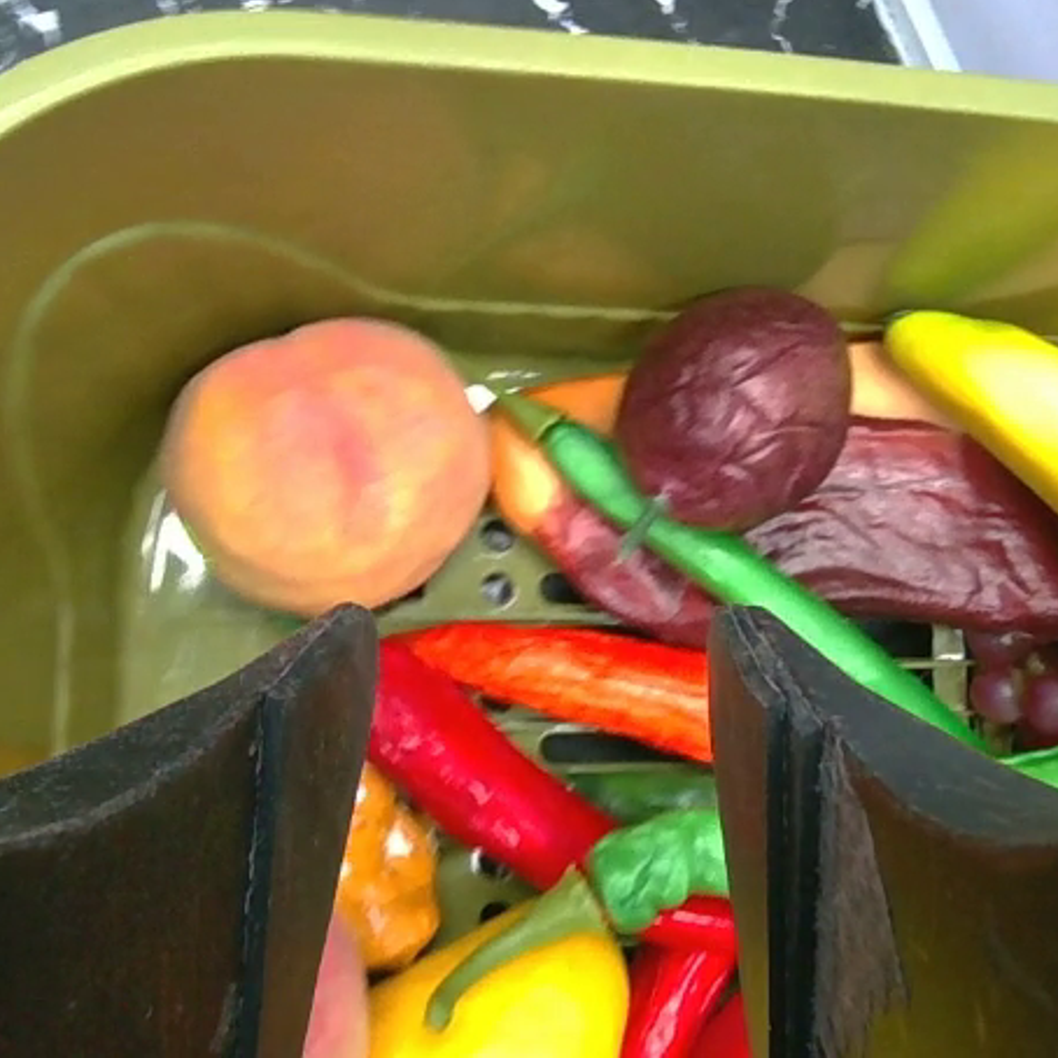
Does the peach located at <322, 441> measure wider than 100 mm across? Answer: No
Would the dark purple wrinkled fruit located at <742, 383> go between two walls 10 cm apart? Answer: Yes
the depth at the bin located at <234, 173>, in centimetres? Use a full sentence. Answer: In camera coordinates, the bin located at <234, 173> has a depth of 18.2 cm.
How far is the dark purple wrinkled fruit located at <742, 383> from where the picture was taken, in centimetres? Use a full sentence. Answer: The range from the camera to the dark purple wrinkled fruit located at <742, 383> is 23.0 cm.
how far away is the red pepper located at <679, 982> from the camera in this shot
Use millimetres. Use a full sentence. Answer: The distance between the lens and the red pepper located at <679, 982> is 256 mm.
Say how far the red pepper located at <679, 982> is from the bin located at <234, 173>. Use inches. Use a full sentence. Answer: The straight-line distance between the red pepper located at <679, 982> and the bin located at <234, 173> is 8.4 in.
